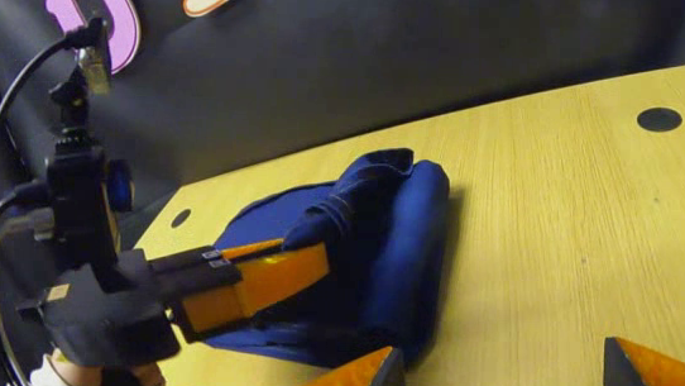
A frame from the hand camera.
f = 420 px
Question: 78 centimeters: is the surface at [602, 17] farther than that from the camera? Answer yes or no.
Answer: No.

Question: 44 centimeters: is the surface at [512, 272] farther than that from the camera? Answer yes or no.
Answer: No.

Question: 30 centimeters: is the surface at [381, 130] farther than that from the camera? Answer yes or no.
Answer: Yes.

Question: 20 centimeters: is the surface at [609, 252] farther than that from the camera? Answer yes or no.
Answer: Yes.

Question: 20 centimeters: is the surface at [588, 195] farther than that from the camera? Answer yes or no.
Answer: Yes.

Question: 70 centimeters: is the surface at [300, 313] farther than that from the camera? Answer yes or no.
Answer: No.

